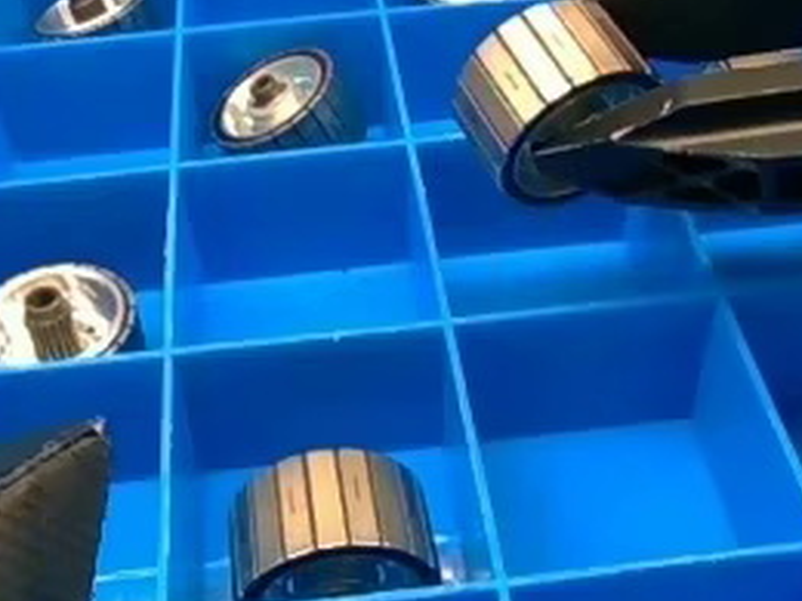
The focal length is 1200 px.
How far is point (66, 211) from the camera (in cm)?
25.6
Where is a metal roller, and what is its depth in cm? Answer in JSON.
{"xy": [559, 63], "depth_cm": 20.3}
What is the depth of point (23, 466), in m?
0.086
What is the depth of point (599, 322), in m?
0.218
